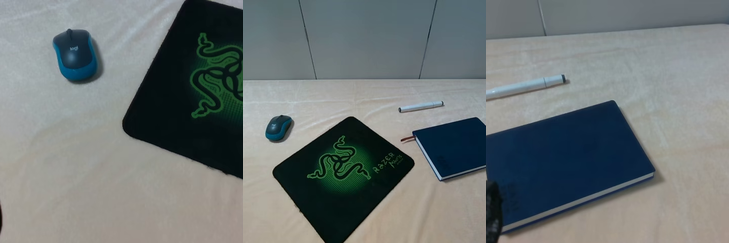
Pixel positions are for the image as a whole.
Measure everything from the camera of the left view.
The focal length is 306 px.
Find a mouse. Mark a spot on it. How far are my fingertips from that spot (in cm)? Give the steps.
Where the fingertips would meet: pixel (123, 198), depth ≈ 12.4 cm
Mouse: pixel (76, 54), depth ≈ 41.3 cm
Forward = object depth - fingertip depth = 41.3 - 12.4 = 28.9 cm
Right of the fingertips ≈ -5.6 cm
Down from the fingertips ≈ -12.2 cm
Total distance = √(forward² + right² + down²) = √(28.9² + (-5.6)² + (-12.2)²) = 31.9 cm
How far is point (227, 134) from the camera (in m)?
0.376
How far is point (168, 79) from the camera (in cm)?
42.3
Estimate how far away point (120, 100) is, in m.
0.412
